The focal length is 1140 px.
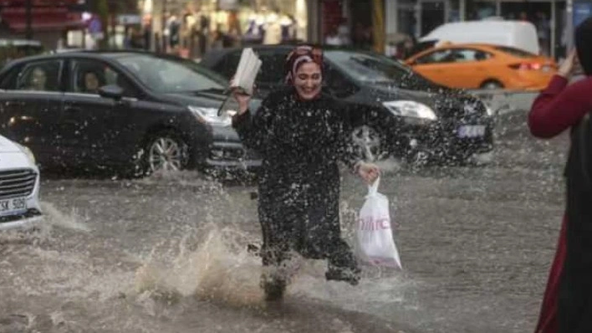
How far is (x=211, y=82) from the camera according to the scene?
13649 millimetres

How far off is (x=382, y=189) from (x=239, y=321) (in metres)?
5.29

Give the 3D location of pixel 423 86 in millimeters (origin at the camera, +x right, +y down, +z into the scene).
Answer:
(1638, -1026, 14583)

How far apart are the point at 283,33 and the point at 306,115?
32.2 m

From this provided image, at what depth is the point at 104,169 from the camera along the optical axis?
13292 millimetres

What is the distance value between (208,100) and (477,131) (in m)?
3.42

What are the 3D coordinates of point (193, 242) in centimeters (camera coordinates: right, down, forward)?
(-80, 59, 886)

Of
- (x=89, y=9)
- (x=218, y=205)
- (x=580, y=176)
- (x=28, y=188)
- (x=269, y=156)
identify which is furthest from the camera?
(x=89, y=9)

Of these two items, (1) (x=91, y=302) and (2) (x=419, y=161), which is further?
(2) (x=419, y=161)

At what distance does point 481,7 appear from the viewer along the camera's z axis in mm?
38768

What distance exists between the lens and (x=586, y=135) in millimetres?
3493

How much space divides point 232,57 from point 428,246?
742 cm

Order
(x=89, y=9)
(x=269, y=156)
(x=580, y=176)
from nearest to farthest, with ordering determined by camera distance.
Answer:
(x=580, y=176)
(x=269, y=156)
(x=89, y=9)

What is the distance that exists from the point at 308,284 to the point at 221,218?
9.75 feet

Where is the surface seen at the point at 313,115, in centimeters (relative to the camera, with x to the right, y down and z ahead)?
(10, -28, 619)

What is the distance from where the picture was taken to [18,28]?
1320 inches

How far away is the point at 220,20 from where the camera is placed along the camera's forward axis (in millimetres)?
38969

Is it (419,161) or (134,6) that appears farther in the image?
(134,6)

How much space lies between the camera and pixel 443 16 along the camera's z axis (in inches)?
1541

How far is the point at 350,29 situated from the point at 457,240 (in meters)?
31.1

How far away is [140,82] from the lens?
1306 cm

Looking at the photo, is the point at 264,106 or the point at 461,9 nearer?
the point at 264,106

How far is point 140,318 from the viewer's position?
6529 millimetres
